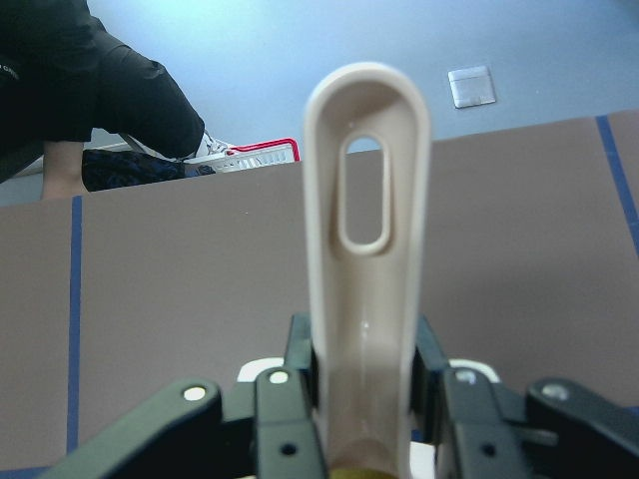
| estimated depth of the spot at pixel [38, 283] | 41.4 cm |
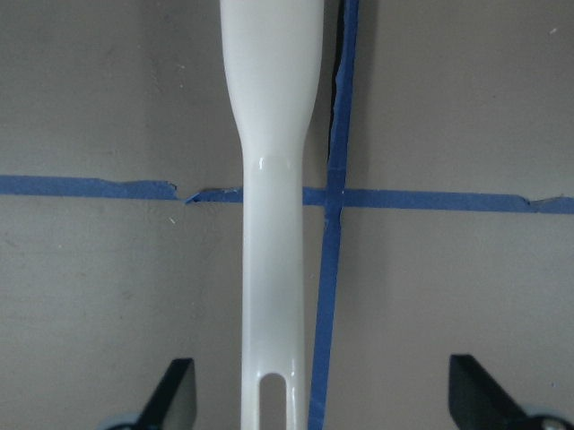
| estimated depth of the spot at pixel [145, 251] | 22.3 cm |
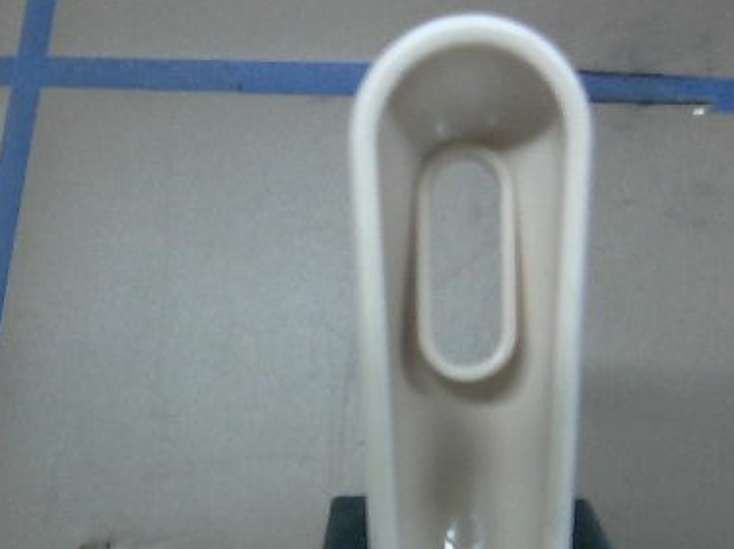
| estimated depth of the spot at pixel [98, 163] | 28.3 cm |
